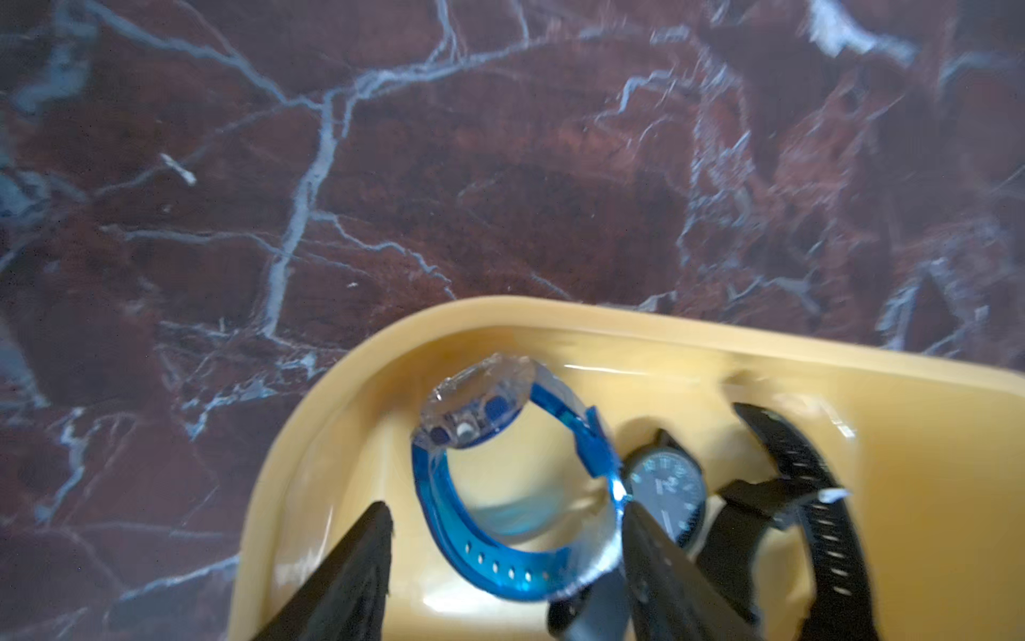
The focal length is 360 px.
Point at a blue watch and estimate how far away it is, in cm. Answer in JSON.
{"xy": [475, 404], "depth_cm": 10.0}
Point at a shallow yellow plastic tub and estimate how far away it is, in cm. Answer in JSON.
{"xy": [913, 423], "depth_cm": 14.8}
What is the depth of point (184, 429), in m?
0.120
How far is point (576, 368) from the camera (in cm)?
14.2
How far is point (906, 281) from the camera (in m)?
0.184
